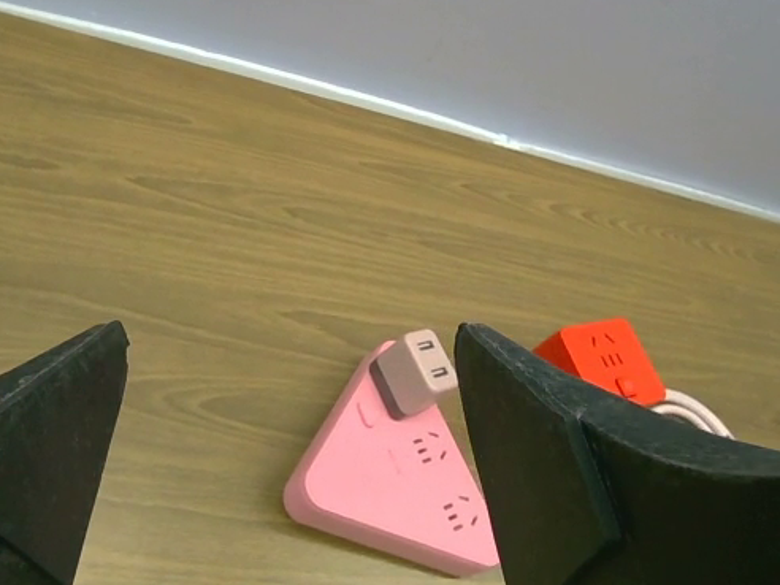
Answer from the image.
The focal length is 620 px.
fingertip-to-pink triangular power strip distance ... 24.1 cm
